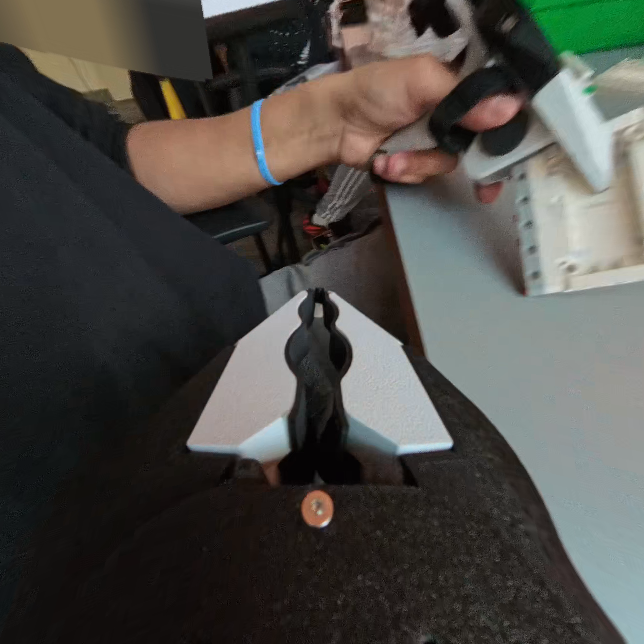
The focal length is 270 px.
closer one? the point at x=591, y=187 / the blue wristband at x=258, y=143 The point at x=591, y=187
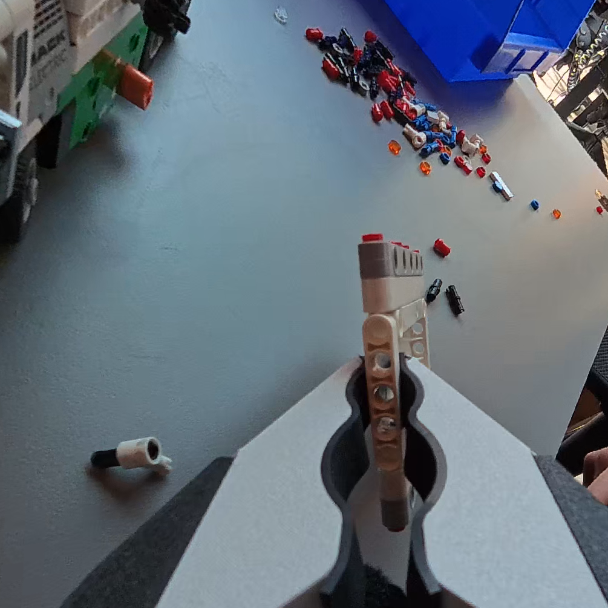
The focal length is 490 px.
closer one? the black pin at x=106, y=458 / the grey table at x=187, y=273 The black pin
